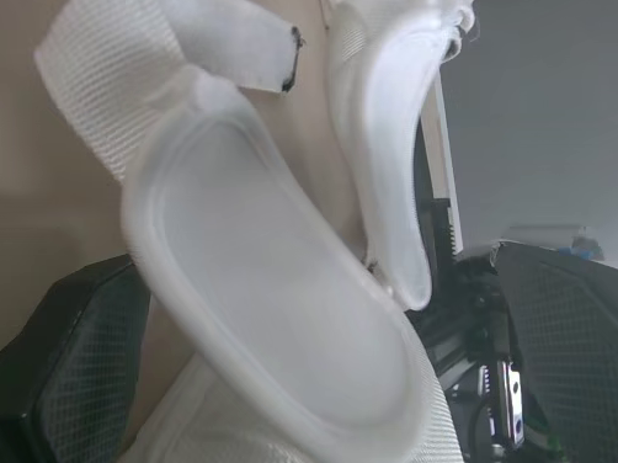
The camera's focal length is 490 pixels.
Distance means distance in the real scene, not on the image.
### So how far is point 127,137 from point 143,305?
It comes to 30 millimeters.

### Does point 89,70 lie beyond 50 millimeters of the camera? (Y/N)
Y

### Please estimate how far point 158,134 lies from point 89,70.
Estimated: 21 millimeters.

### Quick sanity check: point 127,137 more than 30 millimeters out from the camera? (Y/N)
Y

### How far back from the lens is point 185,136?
About 79 millimeters.

